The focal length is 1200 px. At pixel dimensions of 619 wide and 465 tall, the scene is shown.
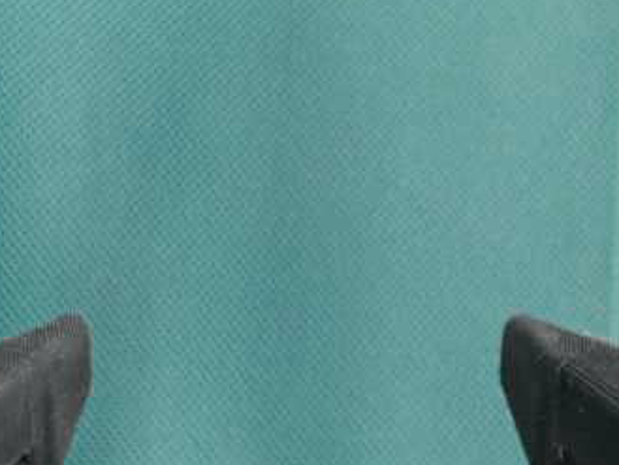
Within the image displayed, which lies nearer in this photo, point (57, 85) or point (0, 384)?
point (0, 384)

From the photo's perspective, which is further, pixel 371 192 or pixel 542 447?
pixel 371 192

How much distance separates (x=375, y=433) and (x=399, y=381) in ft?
0.037

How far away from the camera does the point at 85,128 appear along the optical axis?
0.233 metres

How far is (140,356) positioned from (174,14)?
68mm

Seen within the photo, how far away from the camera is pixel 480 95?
0.799 feet

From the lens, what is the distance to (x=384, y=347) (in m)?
0.234

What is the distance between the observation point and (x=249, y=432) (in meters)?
0.228

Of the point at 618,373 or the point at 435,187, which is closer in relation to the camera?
the point at 618,373

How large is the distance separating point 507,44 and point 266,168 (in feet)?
0.181

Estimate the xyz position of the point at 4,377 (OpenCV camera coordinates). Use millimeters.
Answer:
(-34, 16, 131)

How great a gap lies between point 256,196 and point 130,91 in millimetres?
32

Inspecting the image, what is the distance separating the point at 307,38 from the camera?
0.792ft

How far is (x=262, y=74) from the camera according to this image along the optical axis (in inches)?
9.41

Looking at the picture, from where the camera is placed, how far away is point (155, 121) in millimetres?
235

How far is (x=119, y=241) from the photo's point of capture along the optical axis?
0.757ft

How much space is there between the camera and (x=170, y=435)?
226 mm

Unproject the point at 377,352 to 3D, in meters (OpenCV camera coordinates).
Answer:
(0.013, 0.023, 0.234)

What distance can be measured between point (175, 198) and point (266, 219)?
0.018m

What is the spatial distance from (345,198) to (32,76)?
0.215 feet

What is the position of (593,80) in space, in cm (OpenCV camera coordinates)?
(5.7, -3.1, 24.7)
